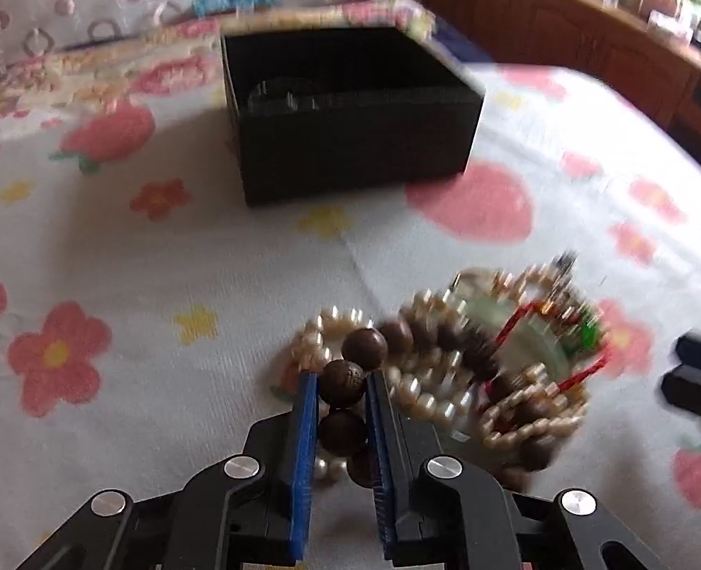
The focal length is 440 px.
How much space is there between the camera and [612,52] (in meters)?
1.084

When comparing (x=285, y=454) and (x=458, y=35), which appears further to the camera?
(x=458, y=35)

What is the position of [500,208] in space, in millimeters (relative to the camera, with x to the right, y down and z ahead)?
(85, -43, 234)

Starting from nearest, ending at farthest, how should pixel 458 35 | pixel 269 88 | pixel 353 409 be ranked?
pixel 353 409 < pixel 269 88 < pixel 458 35

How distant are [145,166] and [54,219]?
0.214 ft

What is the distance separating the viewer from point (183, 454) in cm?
13.8

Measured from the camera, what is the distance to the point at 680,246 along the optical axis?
23.1 cm

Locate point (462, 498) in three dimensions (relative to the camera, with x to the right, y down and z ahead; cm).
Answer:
(2.0, 3.8, 6.9)

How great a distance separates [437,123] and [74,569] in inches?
8.79

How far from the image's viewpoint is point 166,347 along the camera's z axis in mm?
165

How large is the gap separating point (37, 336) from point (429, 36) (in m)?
1.303

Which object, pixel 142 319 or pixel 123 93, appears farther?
pixel 123 93

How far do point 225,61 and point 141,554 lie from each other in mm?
237

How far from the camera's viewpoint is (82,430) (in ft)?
0.450

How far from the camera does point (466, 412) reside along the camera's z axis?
0.142m

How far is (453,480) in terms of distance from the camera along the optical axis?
0.242 ft

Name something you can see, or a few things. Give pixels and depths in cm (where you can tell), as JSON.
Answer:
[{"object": "black box", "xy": [351, 127], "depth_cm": 19.6}, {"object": "brown bead bracelet", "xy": [351, 386]}]

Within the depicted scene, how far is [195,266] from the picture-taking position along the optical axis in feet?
0.630
